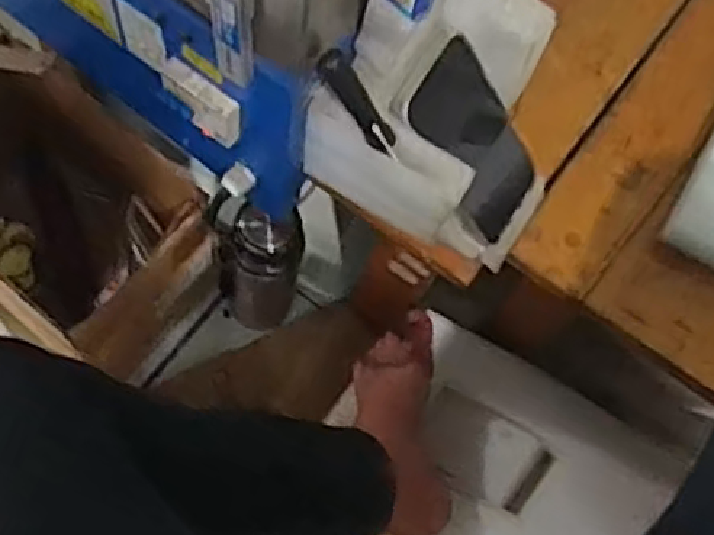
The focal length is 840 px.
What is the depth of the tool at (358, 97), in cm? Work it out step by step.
Opposite edges: (326, 51), (387, 155)
Physical size across the view ~ 7.8 cm
Apparent size = sqrt((387 - 326)**2 + (155 - 51)**2) = 121 px
Depth = focal length * physical size / apparent size = 840 * 7.8 / 121 = 54.1 cm
